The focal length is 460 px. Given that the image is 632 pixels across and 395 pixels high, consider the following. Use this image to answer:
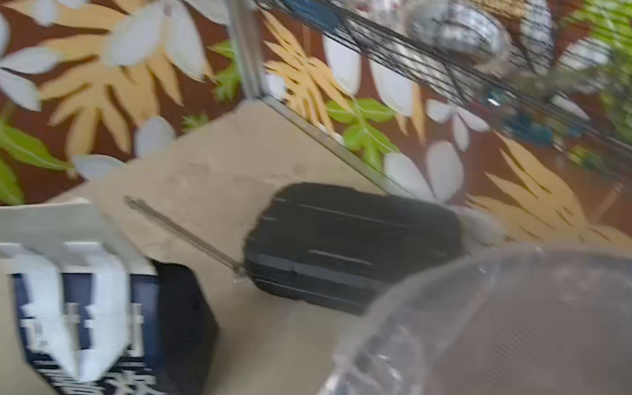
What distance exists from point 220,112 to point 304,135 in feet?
0.769

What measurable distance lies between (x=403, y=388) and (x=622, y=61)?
313 millimetres

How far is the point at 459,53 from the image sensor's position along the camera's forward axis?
359 mm

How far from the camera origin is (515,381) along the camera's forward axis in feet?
0.860

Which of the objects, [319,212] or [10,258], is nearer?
[10,258]

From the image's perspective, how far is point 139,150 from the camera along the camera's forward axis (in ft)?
2.901

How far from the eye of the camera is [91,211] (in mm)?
332

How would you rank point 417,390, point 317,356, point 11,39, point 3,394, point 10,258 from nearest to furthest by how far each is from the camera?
1. point 417,390
2. point 10,258
3. point 317,356
4. point 3,394
5. point 11,39

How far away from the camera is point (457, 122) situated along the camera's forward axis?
0.541 metres

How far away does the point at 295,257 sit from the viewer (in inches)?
20.41

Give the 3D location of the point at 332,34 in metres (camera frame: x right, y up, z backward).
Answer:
(0.018, 0.135, -0.410)

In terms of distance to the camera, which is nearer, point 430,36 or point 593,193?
point 430,36

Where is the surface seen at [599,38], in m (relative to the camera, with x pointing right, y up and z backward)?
(0.235, 0.122, -0.347)

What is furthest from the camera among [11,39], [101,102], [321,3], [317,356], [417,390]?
[101,102]

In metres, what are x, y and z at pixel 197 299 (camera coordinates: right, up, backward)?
(-0.114, -0.097, -0.481)

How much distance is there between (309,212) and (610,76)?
0.346 meters

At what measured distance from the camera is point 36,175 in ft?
2.629

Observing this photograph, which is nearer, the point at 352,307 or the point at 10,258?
the point at 10,258

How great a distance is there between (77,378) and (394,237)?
321mm

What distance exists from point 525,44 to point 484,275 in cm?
27.6

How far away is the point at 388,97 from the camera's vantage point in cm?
63.3

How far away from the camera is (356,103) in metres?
0.703

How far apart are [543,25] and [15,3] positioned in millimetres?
676
